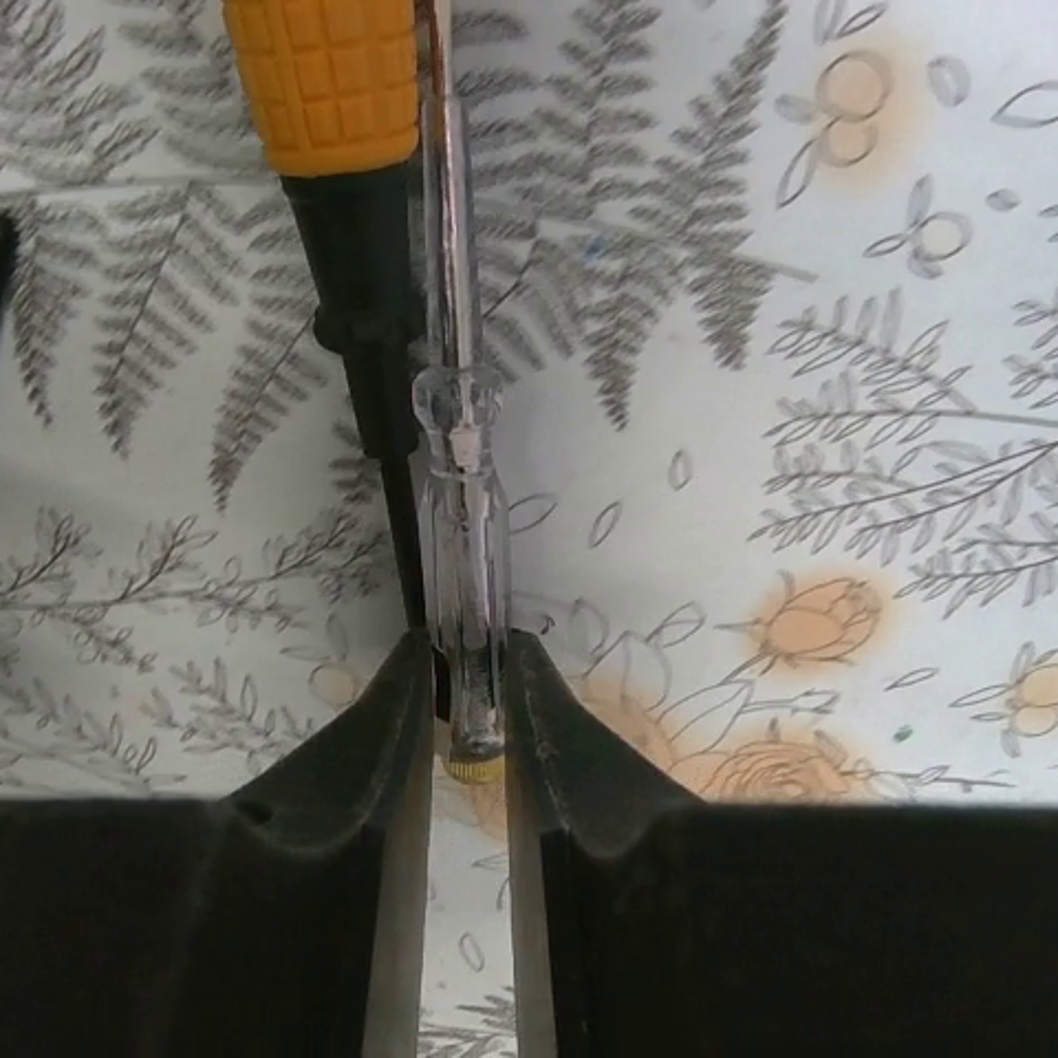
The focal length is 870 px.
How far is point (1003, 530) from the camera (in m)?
0.140
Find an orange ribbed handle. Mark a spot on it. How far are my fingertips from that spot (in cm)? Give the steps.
Where the fingertips would meet: pixel (470, 652), depth ≈ 14.9 cm
Orange ribbed handle: pixel (329, 71), depth ≈ 9.5 cm
Forward = object depth − fingertip depth = 9.5 − 14.9 = -5.4 cm
Right of the fingertips ≈ -1.5 cm
Down from the fingertips ≈ -7.1 cm
Total distance = √(forward² + right² + down²) = √((-5.4)² + (-1.5)² + (-7.1)²) = 9.0 cm
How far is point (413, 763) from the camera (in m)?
0.093
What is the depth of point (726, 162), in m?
0.117
